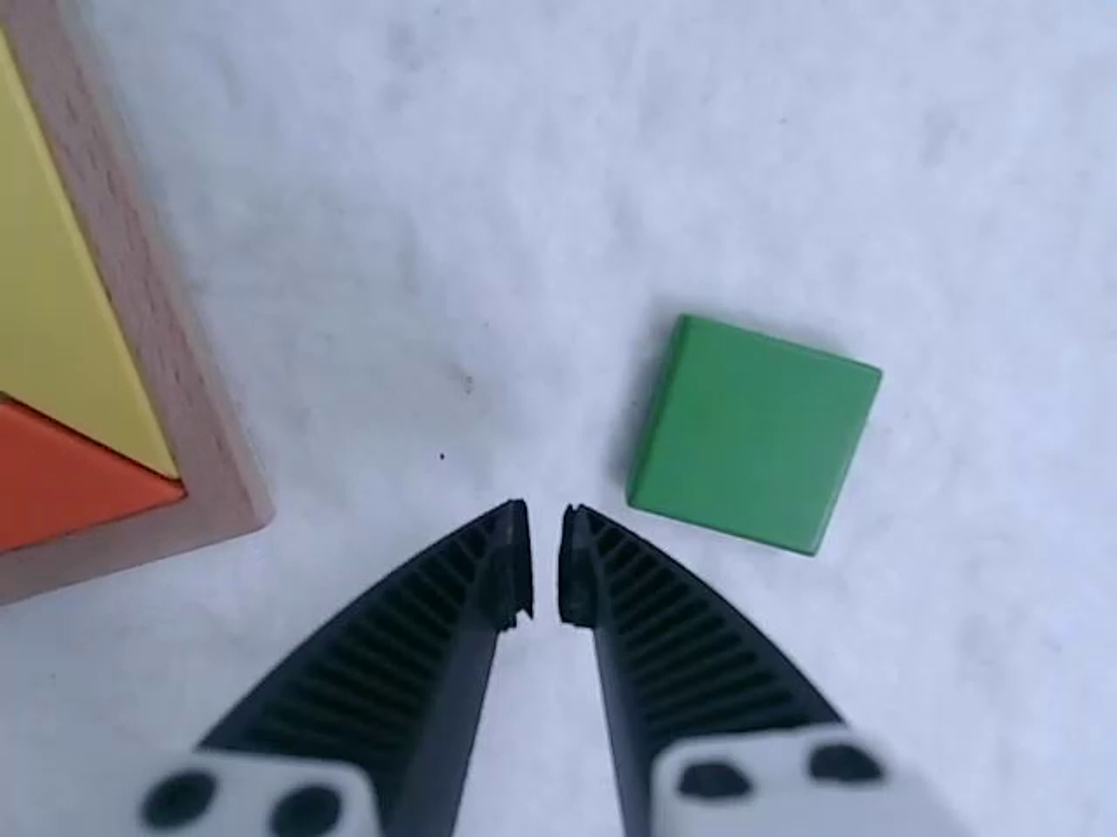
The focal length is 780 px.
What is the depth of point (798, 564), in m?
0.150
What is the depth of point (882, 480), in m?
0.146
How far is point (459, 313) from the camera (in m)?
0.142
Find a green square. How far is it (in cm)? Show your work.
Pixel: (754, 431)
Opposite edges: (648, 406), (850, 463)
Span in pixels = √((850 - 648)² + (463 - 406)²) = 210 px
Physical span ≈ 3.7 cm
Distance = focal length × physical span / span in pixels = 780 × 3.7 / 210 = 13.7 cm
